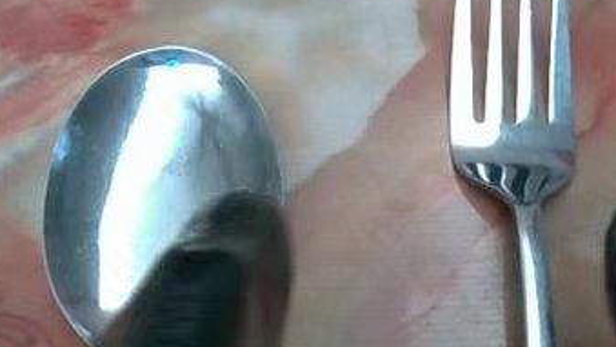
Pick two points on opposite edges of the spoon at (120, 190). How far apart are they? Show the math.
Real size ≈ 4.3 cm
Endpoints: (46, 249), (250, 89)
Apparent size = √((250 − 46)² + (249 − 89)²) = 259 px
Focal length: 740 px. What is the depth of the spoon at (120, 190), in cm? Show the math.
Depth = focal length × real size ÷ apparent size = 740 × 4.3 ÷ 259 = 12.3 cm
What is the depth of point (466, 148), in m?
0.137
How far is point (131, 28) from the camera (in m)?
0.171
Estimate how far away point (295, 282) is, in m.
0.125
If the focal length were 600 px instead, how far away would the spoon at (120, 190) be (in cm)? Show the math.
Depth = focal length × real size ÷ apparent size = 600 × 4.3 ÷ 259 = 10.0 cm
